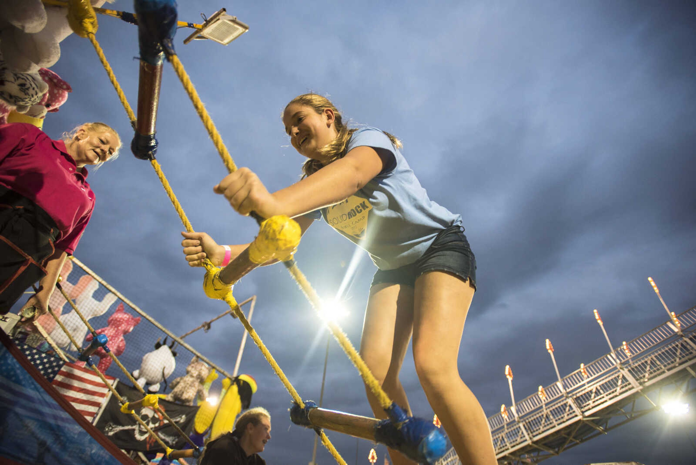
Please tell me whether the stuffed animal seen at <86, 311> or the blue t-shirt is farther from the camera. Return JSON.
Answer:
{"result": "stuffed animal"}
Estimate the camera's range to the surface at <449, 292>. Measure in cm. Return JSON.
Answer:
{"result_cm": 96.1}
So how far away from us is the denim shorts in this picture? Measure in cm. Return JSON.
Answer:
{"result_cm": 101.6}
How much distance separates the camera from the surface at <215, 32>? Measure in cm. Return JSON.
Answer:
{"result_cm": 228.6}
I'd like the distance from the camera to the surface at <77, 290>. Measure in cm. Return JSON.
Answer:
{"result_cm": 268.3}
